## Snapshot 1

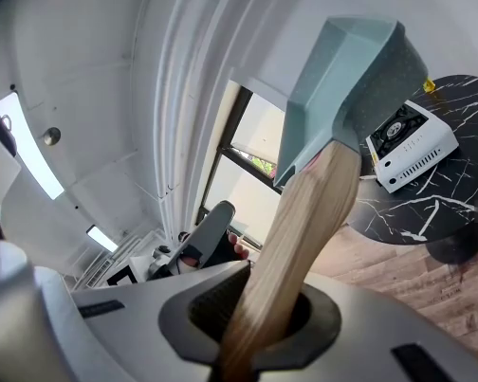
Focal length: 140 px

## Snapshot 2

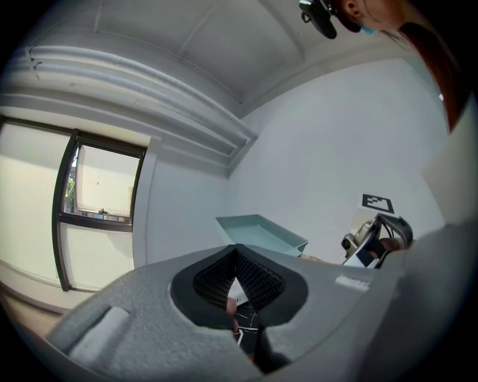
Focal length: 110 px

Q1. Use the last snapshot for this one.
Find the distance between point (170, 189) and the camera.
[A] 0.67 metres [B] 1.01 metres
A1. B

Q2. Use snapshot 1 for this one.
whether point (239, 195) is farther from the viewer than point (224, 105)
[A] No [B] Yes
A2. B

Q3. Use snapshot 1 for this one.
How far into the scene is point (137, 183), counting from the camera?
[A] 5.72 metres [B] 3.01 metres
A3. B

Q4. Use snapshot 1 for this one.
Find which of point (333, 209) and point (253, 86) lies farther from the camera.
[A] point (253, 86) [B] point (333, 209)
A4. A

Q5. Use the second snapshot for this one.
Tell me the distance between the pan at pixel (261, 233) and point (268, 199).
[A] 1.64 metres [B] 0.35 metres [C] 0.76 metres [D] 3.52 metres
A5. C

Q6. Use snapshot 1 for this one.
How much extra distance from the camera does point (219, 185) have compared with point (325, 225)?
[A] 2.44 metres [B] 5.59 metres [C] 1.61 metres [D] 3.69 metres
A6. A

